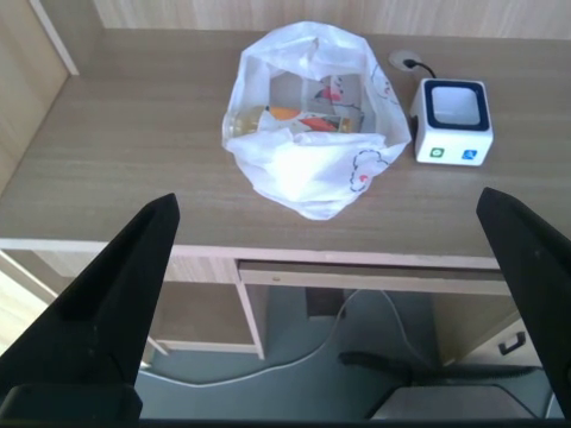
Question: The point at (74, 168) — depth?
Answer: around 56.7 cm

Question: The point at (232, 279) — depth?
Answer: around 61.2 cm

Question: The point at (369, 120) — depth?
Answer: around 58.4 cm

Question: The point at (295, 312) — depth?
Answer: around 116.6 cm

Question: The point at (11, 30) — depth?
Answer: around 55.2 cm

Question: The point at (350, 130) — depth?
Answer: around 53.1 cm

